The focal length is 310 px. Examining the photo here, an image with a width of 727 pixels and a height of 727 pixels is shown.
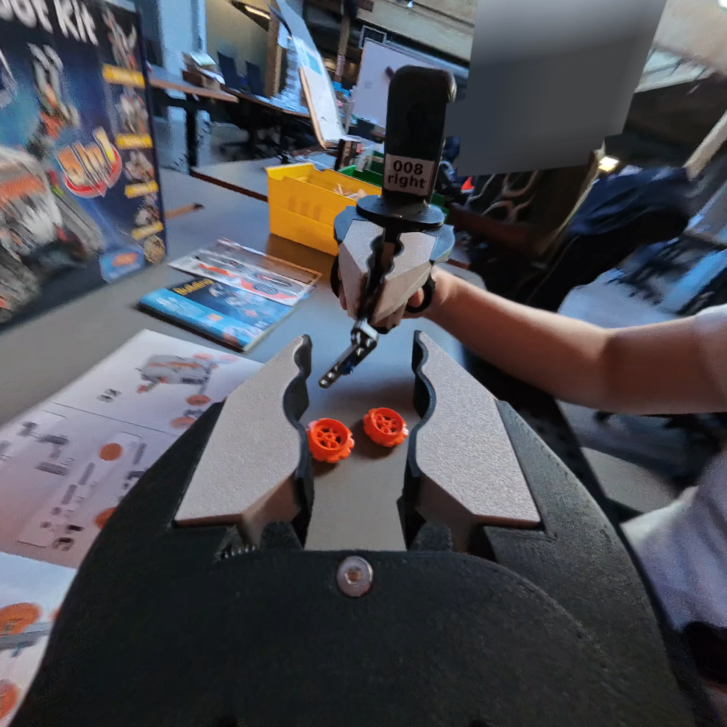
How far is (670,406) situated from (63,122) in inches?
23.14

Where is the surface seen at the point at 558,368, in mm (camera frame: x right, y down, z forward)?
(216, 6, 337)

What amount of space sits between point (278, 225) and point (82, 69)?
1.061 feet

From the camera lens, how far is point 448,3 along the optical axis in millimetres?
4901

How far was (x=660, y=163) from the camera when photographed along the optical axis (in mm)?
4825

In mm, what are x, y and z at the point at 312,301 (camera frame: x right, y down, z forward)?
(-70, -84, 417)

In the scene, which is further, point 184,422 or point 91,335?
point 91,335

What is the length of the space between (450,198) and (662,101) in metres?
6.478

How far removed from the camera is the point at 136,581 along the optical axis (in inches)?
2.09

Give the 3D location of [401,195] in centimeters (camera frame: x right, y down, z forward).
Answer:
(3.4, -14.7, 26.7)

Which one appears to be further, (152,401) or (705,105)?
(705,105)

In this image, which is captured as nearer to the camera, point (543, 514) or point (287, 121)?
point (543, 514)

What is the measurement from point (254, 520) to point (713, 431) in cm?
228.6

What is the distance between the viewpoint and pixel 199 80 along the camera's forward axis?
2.365 meters

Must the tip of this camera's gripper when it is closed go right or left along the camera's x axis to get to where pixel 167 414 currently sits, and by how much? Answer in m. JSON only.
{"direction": "left", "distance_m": 0.146}

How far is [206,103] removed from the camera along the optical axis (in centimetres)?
238.3

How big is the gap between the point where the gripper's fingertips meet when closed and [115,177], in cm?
31.7

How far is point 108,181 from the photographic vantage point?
28.4 cm

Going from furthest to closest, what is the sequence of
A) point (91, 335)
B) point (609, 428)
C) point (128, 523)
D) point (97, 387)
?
point (609, 428) > point (91, 335) > point (97, 387) > point (128, 523)

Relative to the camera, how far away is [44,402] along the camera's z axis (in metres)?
0.209

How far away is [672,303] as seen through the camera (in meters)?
4.231

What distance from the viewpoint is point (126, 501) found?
66 millimetres

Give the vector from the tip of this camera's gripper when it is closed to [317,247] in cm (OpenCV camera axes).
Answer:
(-8.5, -19.8, 40.8)

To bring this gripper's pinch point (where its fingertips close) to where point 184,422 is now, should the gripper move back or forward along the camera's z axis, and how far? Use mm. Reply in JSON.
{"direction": "forward", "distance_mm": 75}

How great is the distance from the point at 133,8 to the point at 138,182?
0.132 meters

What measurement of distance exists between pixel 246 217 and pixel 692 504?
0.736m

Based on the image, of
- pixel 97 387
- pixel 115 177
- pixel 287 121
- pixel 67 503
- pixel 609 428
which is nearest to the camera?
pixel 67 503
